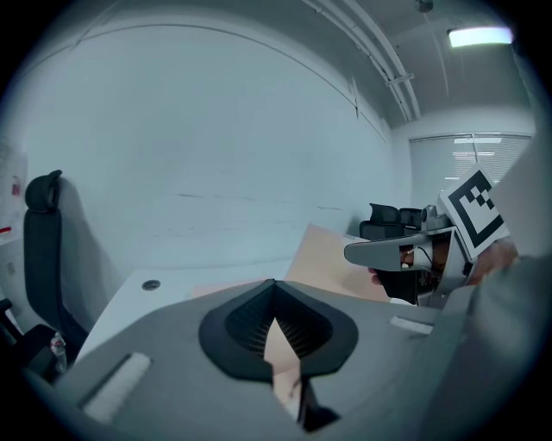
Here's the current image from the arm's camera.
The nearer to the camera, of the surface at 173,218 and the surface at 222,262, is the surface at 173,218.
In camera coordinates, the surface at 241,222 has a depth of 56 centimetres.
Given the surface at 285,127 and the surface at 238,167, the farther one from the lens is the surface at 285,127.
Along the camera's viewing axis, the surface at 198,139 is 43 centimetres out.
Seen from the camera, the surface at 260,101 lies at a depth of 53 centimetres.
